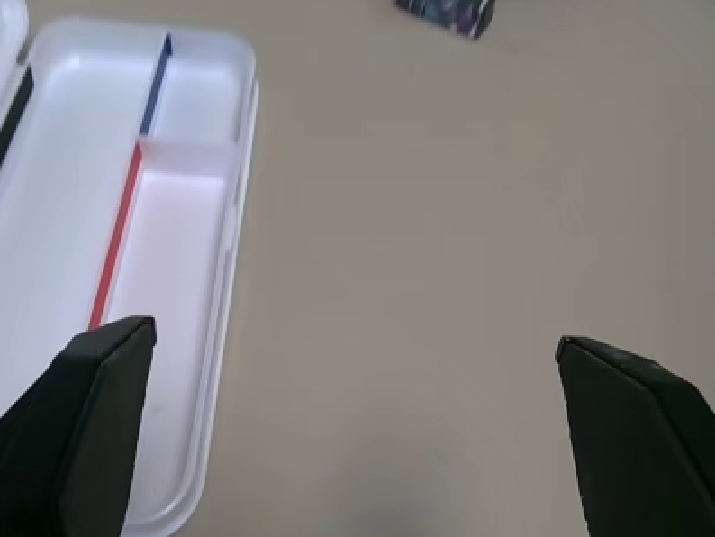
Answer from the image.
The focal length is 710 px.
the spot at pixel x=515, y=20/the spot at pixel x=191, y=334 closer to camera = the spot at pixel x=191, y=334
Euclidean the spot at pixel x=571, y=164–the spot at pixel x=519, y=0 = 105 millimetres
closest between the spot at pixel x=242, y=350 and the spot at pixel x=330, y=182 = the spot at pixel x=242, y=350
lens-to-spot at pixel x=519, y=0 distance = 347 millimetres
